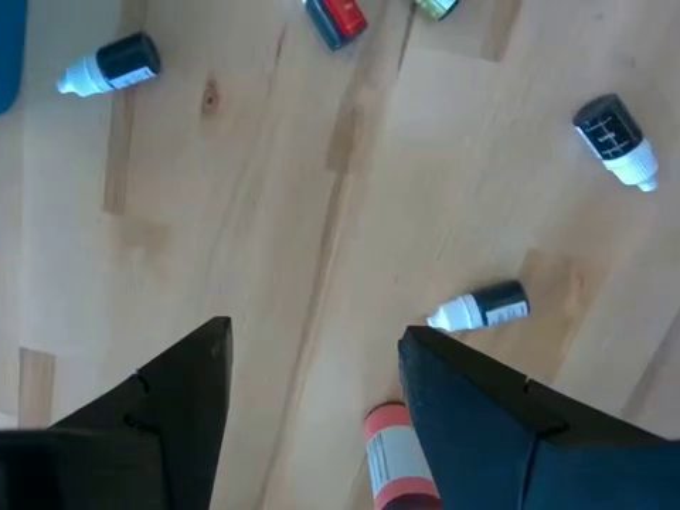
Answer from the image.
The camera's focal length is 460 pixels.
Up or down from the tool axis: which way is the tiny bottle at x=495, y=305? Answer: down
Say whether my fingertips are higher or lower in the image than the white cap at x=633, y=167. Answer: lower
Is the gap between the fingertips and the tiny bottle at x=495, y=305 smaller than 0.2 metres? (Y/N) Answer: Y
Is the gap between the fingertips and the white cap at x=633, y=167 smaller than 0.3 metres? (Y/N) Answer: Y
